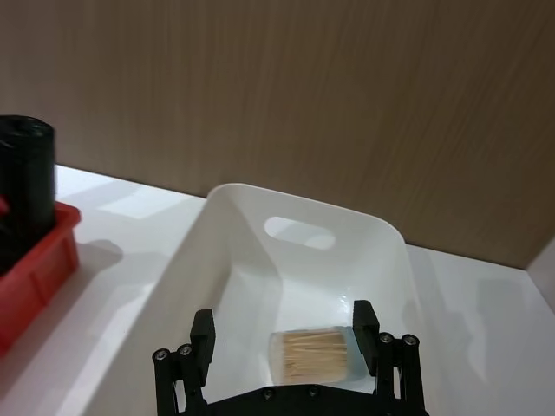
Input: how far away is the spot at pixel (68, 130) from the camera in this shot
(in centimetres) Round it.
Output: ~48 cm.
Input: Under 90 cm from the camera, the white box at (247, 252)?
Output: Yes.
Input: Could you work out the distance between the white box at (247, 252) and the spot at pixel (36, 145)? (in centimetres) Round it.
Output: ~23 cm.
